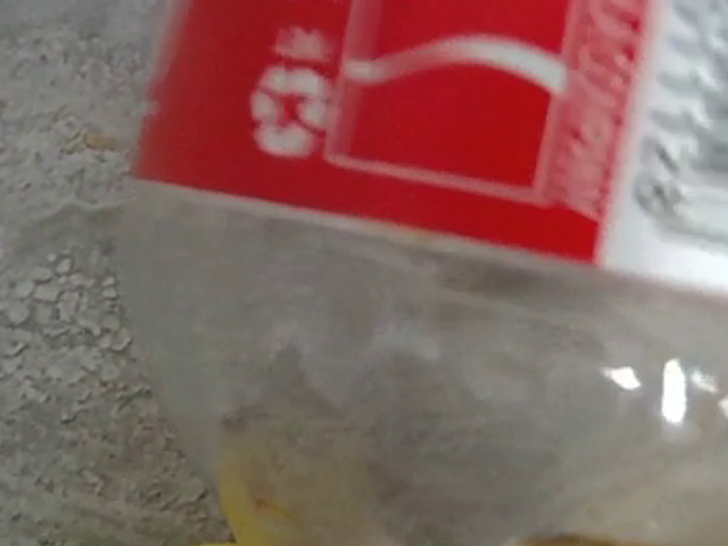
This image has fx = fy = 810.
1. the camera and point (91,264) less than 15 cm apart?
Yes
